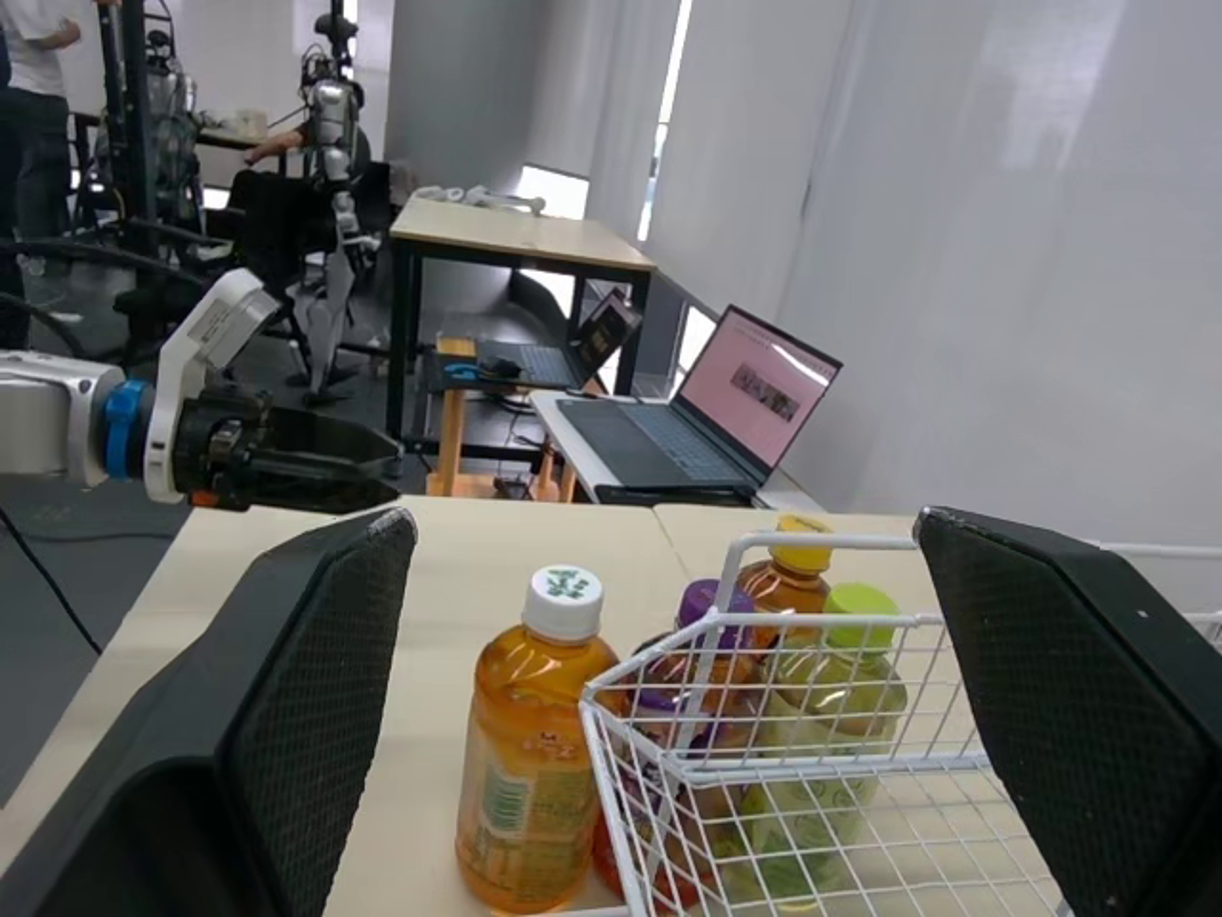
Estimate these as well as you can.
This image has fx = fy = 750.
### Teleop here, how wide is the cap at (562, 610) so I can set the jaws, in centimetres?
2.9 centimetres

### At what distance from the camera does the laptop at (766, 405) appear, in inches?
49.3 inches

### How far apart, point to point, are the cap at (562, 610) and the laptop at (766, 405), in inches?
40.0 inches

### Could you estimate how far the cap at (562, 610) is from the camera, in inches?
11.3 inches

